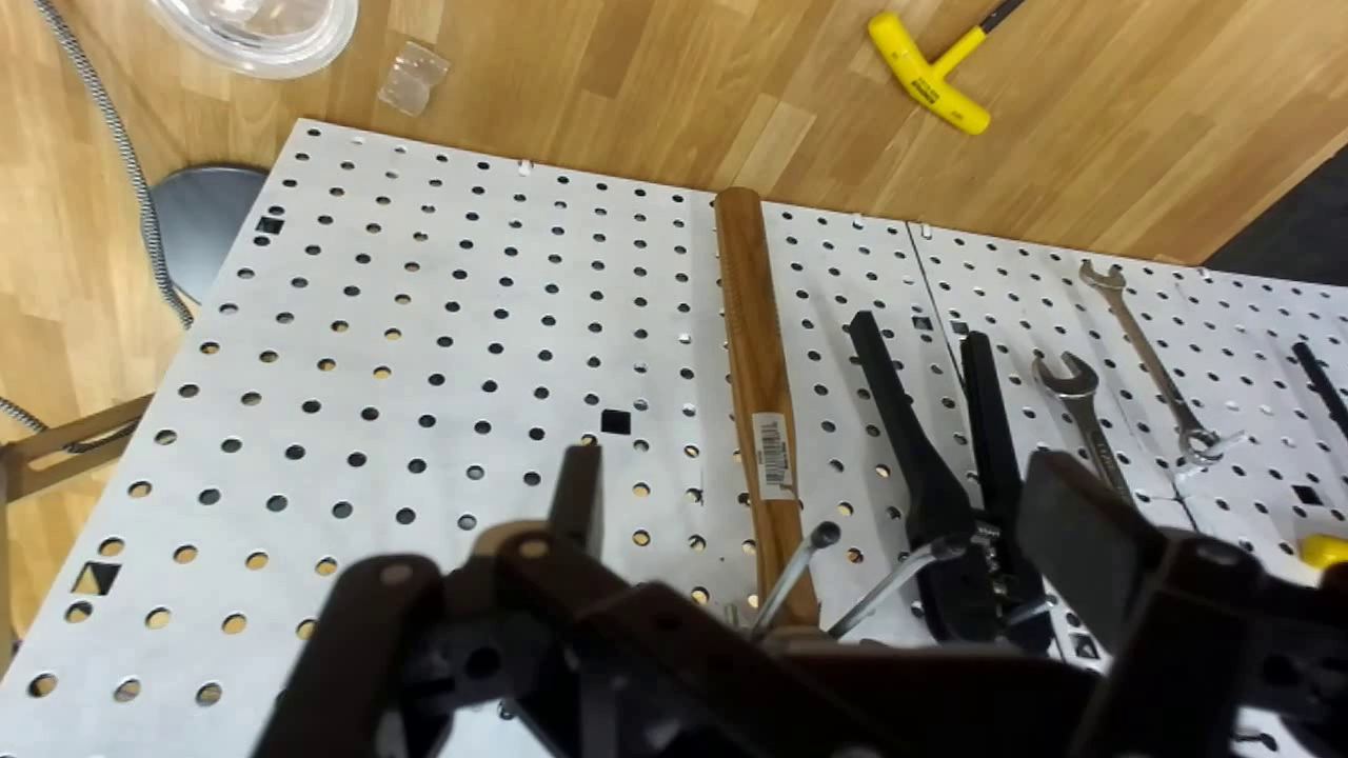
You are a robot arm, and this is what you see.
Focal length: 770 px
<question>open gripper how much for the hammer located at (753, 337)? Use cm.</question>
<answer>2.7 centimetres</answer>
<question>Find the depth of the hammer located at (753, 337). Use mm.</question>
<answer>395 millimetres</answer>
